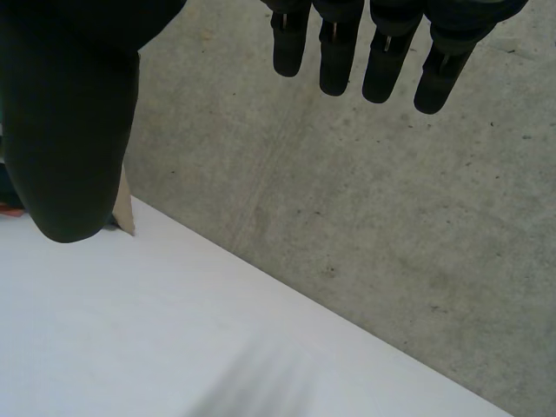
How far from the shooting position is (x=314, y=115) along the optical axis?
0.68 m

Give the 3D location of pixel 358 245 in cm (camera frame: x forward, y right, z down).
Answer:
(67.5, 16.4, 7.8)

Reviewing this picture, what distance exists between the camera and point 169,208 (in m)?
0.81

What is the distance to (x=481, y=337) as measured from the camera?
61.6 cm

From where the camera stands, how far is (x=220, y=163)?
0.76m

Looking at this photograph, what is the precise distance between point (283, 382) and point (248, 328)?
10.2 centimetres

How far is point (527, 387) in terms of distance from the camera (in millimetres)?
599

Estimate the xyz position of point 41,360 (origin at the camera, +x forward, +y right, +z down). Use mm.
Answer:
(315, -217, 144)

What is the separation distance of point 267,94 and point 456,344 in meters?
0.61

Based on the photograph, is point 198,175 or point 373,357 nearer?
point 373,357

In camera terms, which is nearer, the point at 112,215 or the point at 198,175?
the point at 112,215

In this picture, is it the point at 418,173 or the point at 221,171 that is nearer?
the point at 418,173

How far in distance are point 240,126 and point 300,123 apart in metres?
0.13

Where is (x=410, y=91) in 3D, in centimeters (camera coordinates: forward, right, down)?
(62.4, 24.8, -20.9)

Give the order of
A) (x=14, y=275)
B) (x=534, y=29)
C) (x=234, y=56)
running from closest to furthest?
(x=14, y=275)
(x=534, y=29)
(x=234, y=56)

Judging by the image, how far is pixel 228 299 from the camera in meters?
0.56

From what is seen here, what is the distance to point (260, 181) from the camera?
2.399 ft

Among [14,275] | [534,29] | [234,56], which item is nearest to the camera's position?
[14,275]

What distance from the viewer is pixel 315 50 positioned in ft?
2.21

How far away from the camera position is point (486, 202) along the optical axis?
1.963 ft

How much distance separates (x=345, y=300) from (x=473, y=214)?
28.9 cm

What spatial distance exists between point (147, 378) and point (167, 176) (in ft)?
1.75

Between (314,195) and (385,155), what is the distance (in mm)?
156
